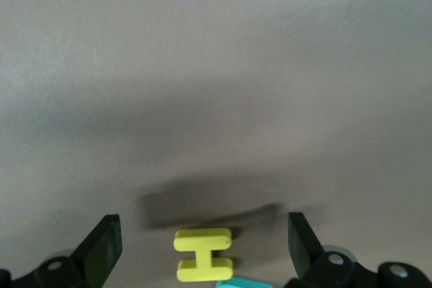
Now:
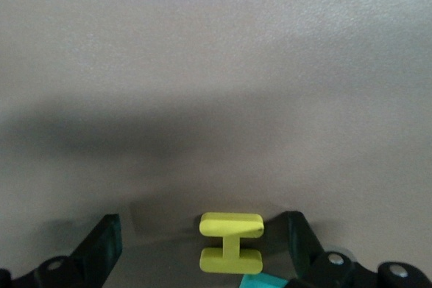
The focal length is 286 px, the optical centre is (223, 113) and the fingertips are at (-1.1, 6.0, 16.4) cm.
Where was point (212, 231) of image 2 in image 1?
[185, 246]
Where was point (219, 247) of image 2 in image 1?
[193, 259]
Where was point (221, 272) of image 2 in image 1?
[196, 281]
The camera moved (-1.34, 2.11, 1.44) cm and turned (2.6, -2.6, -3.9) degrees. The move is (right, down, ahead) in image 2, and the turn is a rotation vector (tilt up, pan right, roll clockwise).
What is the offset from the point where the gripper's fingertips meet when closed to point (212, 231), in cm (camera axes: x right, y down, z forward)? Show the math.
Match in image 1: (185, 246)
Lens distortion: small
With the camera's turn undone = (185, 246) rotated by (-2.6, 2.6, 3.9) degrees = (188, 259)
Disparity in y = 259 - 231 = 28 px
Pixels from centre = 259 - 113 = 146 px
Depth = (focal length · move down - pixels from centre · move ahead) / disparity = (286 · 2.11 - 146 · 1.44) / 28 = (603.46 - 210.24) / 28 = 393.22 / 28 = 14.0 cm
Right of the camera = (x - centre x) · depth / focal length = (212 - 223) · 14.0 / 286 = -0.5 cm
Down from the camera = (y - centre y) · depth / focal length = (231 - 113) · 14.0 / 286 = 5.8 cm
From the fingertips = (right, down, depth) - fingertips = (-0.5, 5.8, 14.0) - (-1.1, 6.0, 16.4) = (0.6, -0.2, -2.4) cm
Between the fingers? yes
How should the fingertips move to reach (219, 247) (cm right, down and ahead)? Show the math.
Match in image 1: (193, 259)
Lens distortion: small
With the camera's turn undone = (193, 259) rotated by (-2.6, 2.6, 3.9) degrees = (195, 273)
Disparity in y = 273 - 247 = 26 px
Pixels from centre = 273 - 113 = 160 px
Depth = (focal length · move down - pixels from centre · move ahead) / disparity = (286 · 2.11 - 160 · 1.44) / 26 = (603.46 - 230.4) / 26 = 373.06 / 26 = 14.3 cm
Right of the camera = (x - centre x) · depth / focal length = (219 - 223) · 14.3 / 286 = -0.2 cm
Down from the camera = (y - centre y) · depth / focal length = (247 - 113) · 14.3 / 286 = 6.7 cm
From the fingertips = (right, down, depth) - fingertips = (-0.2, 6.7, 14.3) - (-1.1, 6.0, 16.4) = (0.9, 0.7, -2.1) cm
Between the fingers? yes
